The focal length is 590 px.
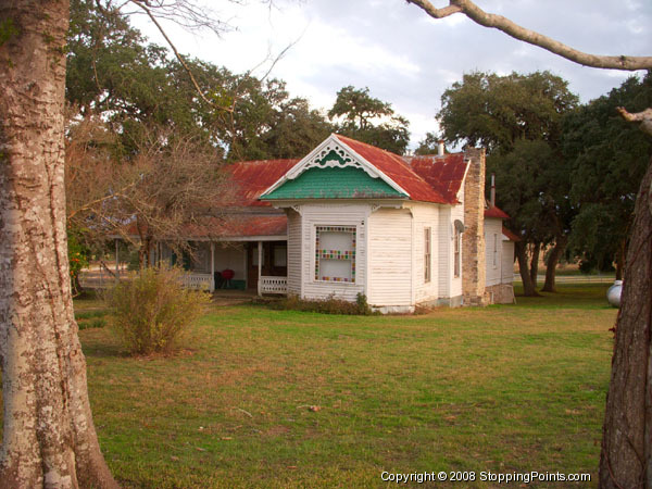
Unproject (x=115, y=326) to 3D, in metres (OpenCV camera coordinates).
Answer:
(-3.87, 1.51, 10.78)

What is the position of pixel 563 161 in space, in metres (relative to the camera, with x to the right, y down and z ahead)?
(12.78, -4.48, 31.53)

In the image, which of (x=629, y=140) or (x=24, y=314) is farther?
(x=629, y=140)

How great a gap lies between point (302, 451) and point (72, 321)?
2.61 m

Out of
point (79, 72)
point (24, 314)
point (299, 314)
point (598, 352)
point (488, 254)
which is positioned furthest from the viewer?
point (488, 254)

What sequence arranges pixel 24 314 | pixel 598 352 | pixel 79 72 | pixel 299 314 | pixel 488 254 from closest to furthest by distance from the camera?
pixel 24 314, pixel 598 352, pixel 299 314, pixel 79 72, pixel 488 254

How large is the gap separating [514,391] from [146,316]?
634 cm

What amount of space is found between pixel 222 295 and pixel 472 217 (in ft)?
33.9

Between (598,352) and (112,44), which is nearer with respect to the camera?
(598,352)

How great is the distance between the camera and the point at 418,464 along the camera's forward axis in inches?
215

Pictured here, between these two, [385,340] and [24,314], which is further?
[385,340]

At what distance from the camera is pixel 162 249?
2541 centimetres

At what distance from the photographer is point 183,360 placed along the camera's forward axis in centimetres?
1058

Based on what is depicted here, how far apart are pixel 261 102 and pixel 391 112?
19029 millimetres

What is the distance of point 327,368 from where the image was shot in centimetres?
978

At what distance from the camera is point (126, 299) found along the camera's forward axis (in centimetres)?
1045

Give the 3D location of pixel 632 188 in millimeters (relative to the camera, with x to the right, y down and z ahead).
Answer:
(13308, -2426, 25391)

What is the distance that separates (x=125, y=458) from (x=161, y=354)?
5.29m

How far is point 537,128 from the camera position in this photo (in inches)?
1431

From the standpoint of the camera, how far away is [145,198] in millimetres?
18438

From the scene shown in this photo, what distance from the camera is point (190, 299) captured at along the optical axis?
35.4 feet

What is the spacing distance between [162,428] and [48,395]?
2.49m

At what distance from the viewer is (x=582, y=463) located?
5406 mm
